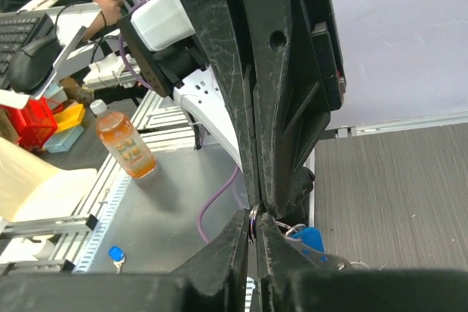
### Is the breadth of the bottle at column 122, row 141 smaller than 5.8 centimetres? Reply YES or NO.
NO

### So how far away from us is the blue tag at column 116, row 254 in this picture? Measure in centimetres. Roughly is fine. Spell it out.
Sixty-six centimetres

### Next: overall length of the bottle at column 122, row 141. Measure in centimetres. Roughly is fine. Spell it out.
Twenty centimetres

